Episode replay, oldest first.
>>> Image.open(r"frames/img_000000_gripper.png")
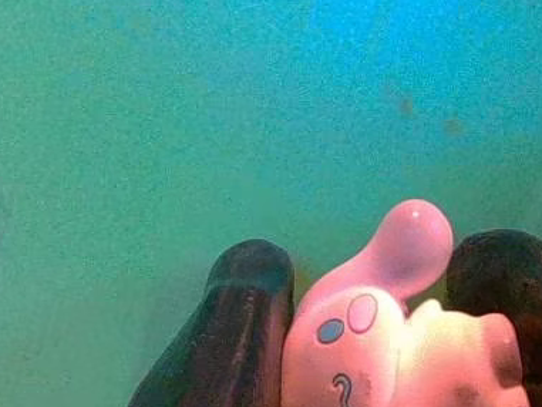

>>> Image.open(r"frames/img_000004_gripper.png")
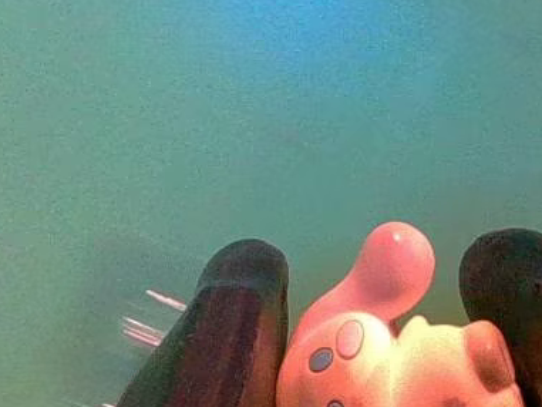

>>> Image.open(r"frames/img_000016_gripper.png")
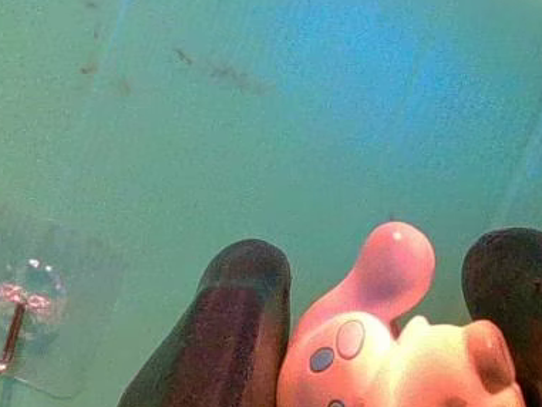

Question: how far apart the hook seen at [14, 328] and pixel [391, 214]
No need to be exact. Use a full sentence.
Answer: Taking depth into account, the hook seen at [14, 328] and pixel [391, 214] are 0.10 m apart.

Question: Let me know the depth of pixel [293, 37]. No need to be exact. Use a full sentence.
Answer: In camera coordinates, pixel [293, 37] has a depth of 0.14 m.

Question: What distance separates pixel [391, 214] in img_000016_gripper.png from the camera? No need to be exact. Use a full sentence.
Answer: From the lens, pixel [391, 214] in img_000016_gripper.png is about 0.13 m away.

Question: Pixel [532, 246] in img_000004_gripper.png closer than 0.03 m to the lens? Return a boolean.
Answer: False

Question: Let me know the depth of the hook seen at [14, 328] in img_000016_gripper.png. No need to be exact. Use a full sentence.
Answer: Relative to the camera, the hook seen at [14, 328] in img_000016_gripper.png sits at a depth of 0.16 m.

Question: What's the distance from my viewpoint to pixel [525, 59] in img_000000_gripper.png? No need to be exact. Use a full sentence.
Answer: The camera is separated from pixel [525, 59] in img_000000_gripper.png by 0.10 m.

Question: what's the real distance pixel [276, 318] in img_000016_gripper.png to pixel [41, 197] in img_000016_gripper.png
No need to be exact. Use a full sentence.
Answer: The actual distance between pixel [276, 318] in img_000016_gripper.png and pixel [41, 197] in img_000016_gripper.png is close to 0.09 m.

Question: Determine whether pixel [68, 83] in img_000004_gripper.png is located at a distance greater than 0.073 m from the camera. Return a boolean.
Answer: True

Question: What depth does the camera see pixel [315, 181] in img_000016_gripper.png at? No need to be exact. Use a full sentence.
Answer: The z-distance from the camera to pixel [315, 181] in img_000016_gripper.png is 0.13 m.

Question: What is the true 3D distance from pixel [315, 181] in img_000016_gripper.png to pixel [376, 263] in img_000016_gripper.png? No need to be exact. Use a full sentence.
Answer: Measured in 3D, the distance from pixel [315, 181] in img_000016_gripper.png to pixel [376, 263] in img_000016_gripper.png is 0.05 m.

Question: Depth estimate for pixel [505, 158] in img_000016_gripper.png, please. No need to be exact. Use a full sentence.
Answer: Pixel [505, 158] in img_000016_gripper.png has a depth from the camera of 0.12 m.

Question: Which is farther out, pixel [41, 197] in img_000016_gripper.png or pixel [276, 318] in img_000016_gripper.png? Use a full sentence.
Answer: Comparing how far pixel [41, 197] in img_000016_gripper.png and pixel [276, 318] in img_000016_gripper.png are from the camera, the farther is pixel [41, 197] in img_000016_gripper.png.

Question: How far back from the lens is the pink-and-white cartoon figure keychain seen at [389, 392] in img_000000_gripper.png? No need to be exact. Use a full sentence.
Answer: From the lens, the pink-and-white cartoon figure keychain seen at [389, 392] in img_000000_gripper.png is about 0.07 m away.

